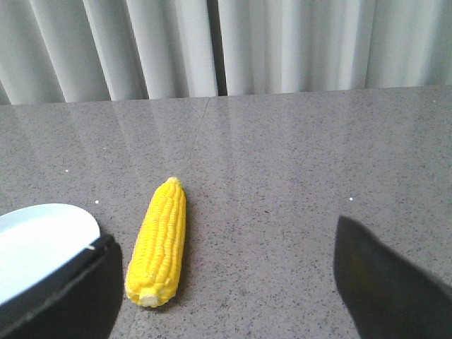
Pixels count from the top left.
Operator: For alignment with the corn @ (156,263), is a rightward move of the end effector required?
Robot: Nope
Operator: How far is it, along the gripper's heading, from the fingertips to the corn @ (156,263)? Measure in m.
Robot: 0.170 m
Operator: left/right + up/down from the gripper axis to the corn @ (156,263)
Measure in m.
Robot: 0.066 m left, then 0.130 m down
